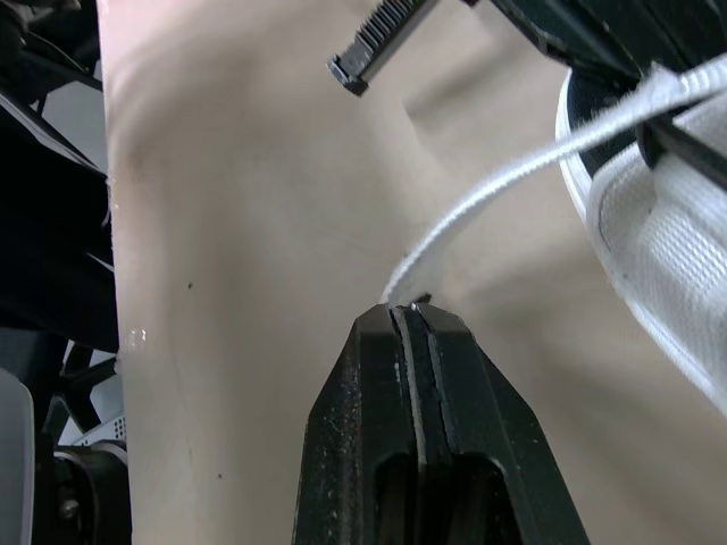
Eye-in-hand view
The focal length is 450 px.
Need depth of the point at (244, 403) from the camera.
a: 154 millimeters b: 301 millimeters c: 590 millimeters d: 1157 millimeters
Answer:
a: 154 millimeters
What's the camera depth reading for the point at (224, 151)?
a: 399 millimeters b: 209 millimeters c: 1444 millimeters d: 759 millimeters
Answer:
b: 209 millimeters
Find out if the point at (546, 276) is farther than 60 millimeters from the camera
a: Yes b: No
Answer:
a: Yes
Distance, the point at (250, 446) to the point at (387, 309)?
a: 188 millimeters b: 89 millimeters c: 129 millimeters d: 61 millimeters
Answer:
b: 89 millimeters
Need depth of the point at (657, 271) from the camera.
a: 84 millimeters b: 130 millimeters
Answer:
a: 84 millimeters
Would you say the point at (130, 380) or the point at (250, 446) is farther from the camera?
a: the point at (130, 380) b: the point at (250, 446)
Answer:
a: the point at (130, 380)
